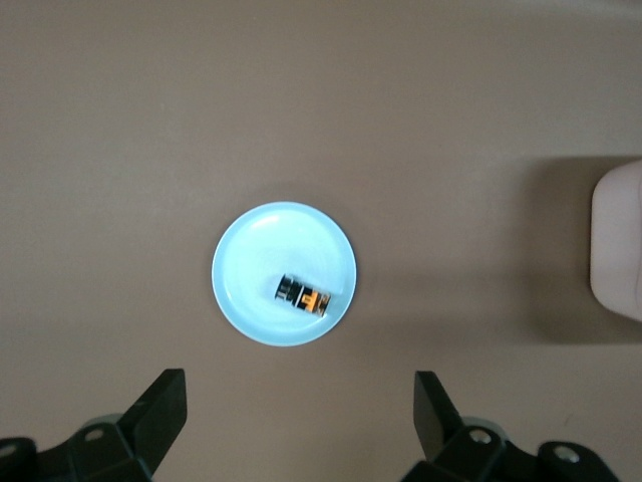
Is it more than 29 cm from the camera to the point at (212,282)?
yes
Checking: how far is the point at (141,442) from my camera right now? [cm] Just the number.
11.7
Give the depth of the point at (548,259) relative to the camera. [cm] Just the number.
53.0
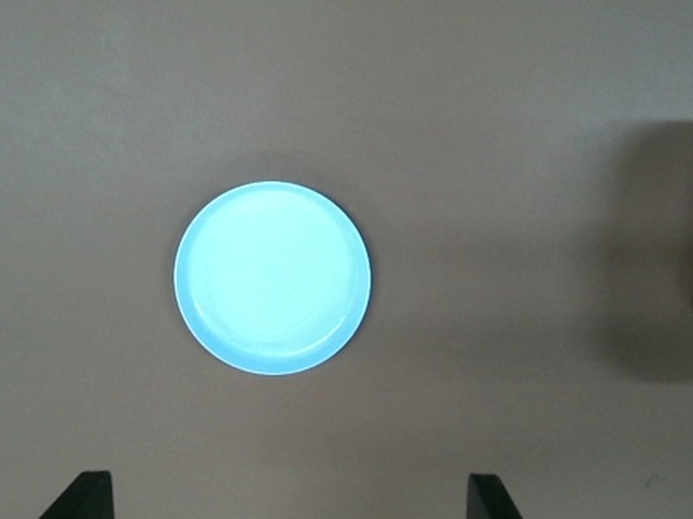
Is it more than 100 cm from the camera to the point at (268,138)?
no
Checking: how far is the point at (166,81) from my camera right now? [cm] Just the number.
55.8
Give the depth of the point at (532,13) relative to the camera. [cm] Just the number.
56.1
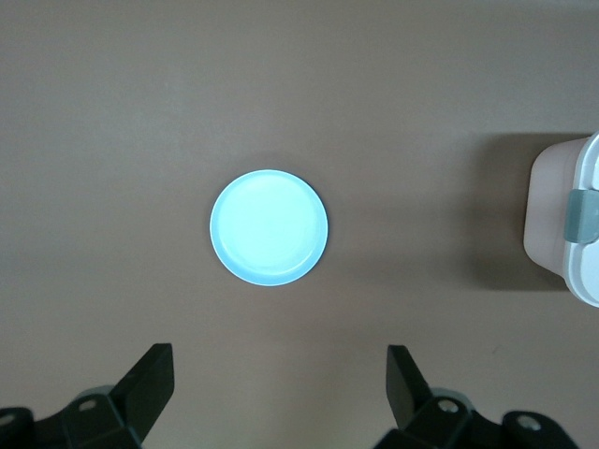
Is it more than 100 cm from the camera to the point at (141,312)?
no
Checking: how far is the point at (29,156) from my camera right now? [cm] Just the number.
57.3
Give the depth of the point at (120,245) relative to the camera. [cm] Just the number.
59.7
